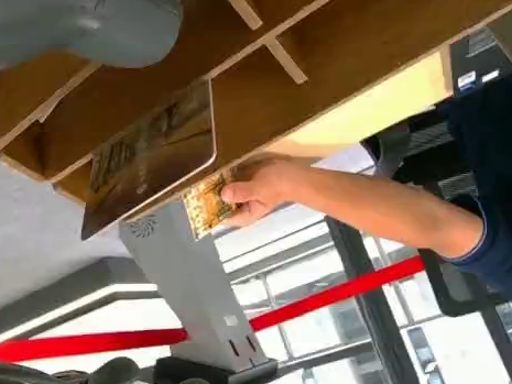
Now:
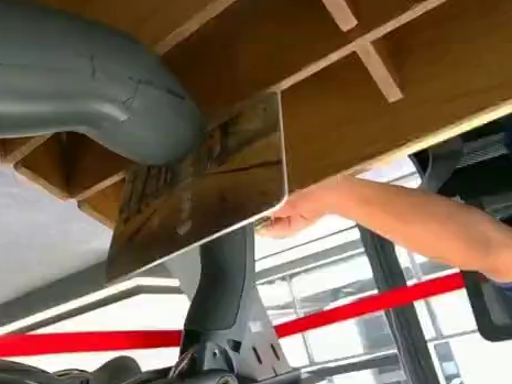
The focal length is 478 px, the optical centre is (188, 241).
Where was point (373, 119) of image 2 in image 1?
[287, 99]
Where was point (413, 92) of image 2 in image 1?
[316, 75]
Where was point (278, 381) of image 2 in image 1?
[255, 371]
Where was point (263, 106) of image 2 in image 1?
[197, 91]
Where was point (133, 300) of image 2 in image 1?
[113, 306]
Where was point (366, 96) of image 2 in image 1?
[279, 82]
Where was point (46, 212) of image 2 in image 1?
[19, 226]
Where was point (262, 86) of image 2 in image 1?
[196, 76]
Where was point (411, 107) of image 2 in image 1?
[315, 87]
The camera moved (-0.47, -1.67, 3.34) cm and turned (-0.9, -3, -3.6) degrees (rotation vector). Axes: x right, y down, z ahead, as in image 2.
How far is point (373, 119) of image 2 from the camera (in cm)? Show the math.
Match in image 1: (287, 99)
Lens distortion: small
Corrected for the turn = (287, 99) rotated by (0.9, 3, 3.6) degrees = (323, 96)
Shift in x = 323 - 373 = -50 px
Pixels from centre = 323 - 188 = 135 px
Depth = (focal length × move right - pixels from centre × move ahead) / shift = (478 × (-0.47) - 135 × 3.34) / (-50) = (-224.66 - 450.9) / (-50) = -675.56 / (-50) = 13.5 cm
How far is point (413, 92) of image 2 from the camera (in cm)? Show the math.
Match in image 1: (316, 75)
Lens distortion: small
Corrected for the turn = (316, 75) rotated by (0.9, 3, 3.6) degrees = (355, 73)
Shift in x = 355 - 413 = -58 px
Pixels from centre = 355 - 188 = 167 px
Depth = (focal length × move right - pixels from centre × move ahead) / shift = (478 × (-0.47) - 167 × 3.34) / (-58) = (-224.66 - 557.78) / (-58) = -782.44 / (-58) = 13.5 cm
